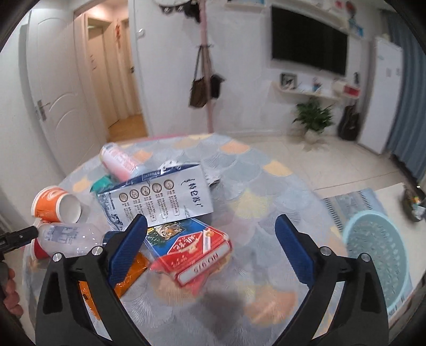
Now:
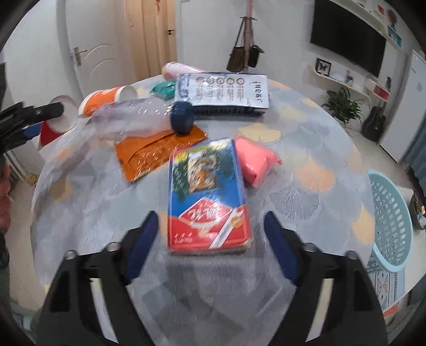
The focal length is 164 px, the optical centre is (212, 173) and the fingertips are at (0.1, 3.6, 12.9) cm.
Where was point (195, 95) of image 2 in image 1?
[125, 218]
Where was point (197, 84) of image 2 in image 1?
[123, 204]
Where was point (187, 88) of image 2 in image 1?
[114, 212]
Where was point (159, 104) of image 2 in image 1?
[92, 240]
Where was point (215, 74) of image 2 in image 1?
[137, 184]
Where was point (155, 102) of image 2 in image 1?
[88, 235]
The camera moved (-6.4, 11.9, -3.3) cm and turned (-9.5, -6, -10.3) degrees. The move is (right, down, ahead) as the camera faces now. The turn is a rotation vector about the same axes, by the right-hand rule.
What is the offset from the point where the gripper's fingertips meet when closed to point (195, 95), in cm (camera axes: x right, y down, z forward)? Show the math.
Match in image 1: (125, 218)
Lens distortion: too large to triangulate
Depth ~ 20.7 cm
Right of the camera ~ -2.4 cm
Down from the camera ~ -10.7 cm
From the fingertips = (right, down, depth) - fingertips = (-2.4, -10.7, 20.7) - (0.1, 3.6, 12.9) = (-2.5, -14.3, 7.8) cm
If I closed now, would that point be between the fingertips? no
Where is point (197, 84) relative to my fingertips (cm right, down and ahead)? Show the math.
Match in image 1: (123, 204)
Lens distortion: too large to triangulate
Depth ~ 20.5 cm
Right of the camera ~ -2.1 cm
Down from the camera ~ -12.4 cm
From the fingertips = (right, down, depth) - fingertips = (-2.1, -12.4, 20.5) - (0.1, 3.6, 12.9) = (-2.2, -16.0, 7.6) cm
If I closed now, would that point be between the fingertips? no
